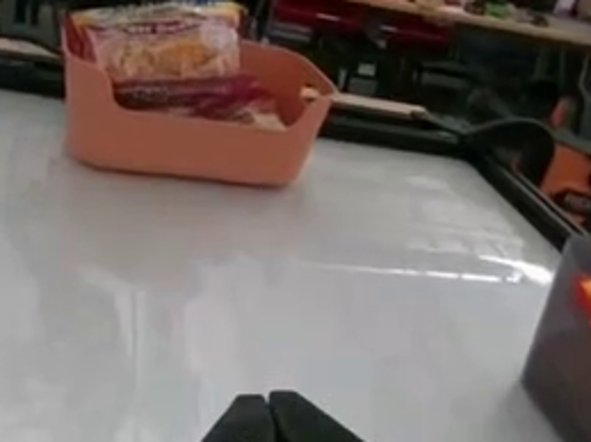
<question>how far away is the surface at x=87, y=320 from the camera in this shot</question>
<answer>36.0 cm or so.</answer>
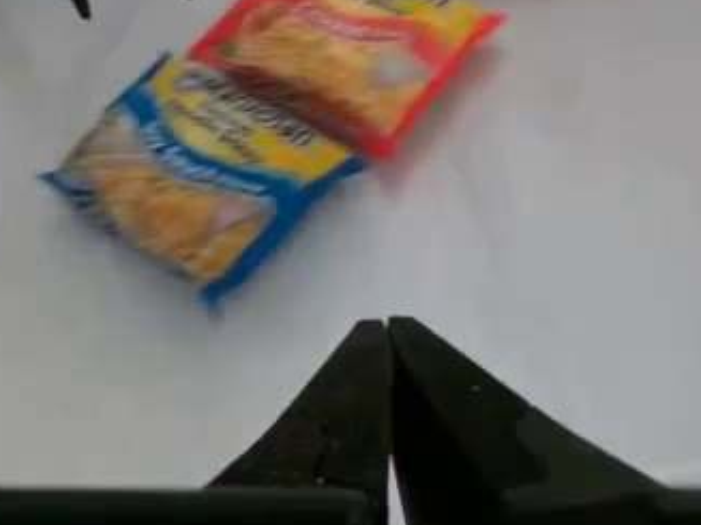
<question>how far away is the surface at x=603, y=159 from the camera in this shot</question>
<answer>36.6 cm or so.</answer>
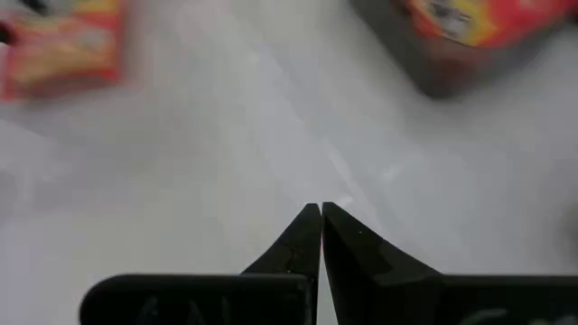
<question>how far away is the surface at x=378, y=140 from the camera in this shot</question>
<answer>24.3 cm or so.</answer>
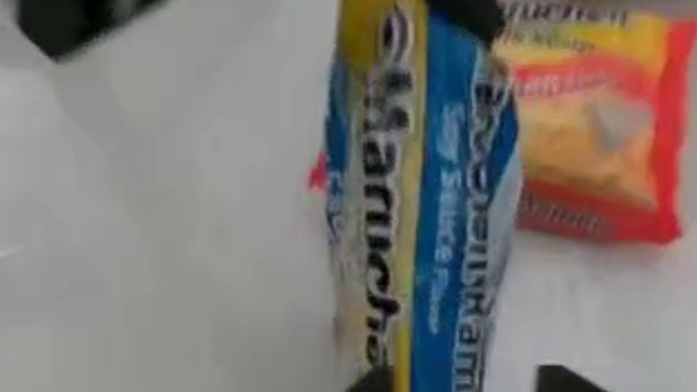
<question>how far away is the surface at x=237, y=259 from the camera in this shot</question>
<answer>31.4 cm or so.</answer>
